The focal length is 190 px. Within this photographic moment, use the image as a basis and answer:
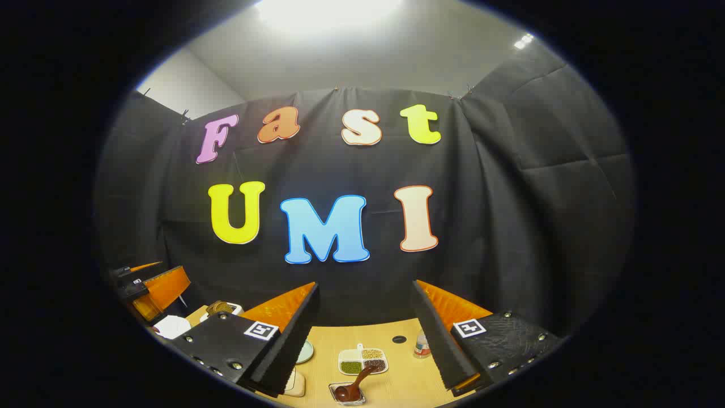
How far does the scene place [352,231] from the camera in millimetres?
691

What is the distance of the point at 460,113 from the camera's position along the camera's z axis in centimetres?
84.0

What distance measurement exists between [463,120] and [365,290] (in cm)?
111.5

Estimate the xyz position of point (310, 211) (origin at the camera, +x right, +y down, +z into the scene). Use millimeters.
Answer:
(-204, 16, 695)

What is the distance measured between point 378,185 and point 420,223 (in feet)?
0.81

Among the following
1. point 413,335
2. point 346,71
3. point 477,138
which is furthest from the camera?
point 346,71

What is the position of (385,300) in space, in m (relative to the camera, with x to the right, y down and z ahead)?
(0.094, 0.435, 0.658)

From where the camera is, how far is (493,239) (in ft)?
1.97

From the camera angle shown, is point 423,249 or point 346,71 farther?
point 346,71

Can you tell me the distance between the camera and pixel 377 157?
2.486 ft

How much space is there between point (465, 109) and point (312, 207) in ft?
3.55

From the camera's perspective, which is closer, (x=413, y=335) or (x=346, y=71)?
(x=413, y=335)

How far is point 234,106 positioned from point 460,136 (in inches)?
51.51

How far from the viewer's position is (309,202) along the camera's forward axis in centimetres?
70.1

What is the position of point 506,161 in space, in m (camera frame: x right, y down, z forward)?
(0.625, -0.229, 0.586)

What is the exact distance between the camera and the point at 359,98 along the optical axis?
2.752 ft

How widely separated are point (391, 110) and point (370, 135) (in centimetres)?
25.1

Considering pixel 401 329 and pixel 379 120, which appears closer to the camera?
pixel 401 329

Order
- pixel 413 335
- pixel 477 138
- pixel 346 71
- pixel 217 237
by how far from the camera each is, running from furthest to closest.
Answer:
pixel 346 71 > pixel 477 138 > pixel 217 237 > pixel 413 335

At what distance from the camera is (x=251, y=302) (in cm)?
61.1

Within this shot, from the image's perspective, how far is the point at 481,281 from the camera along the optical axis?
0.61 m

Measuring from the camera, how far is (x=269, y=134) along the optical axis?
2.359 ft

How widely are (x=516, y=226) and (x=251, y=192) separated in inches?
43.26
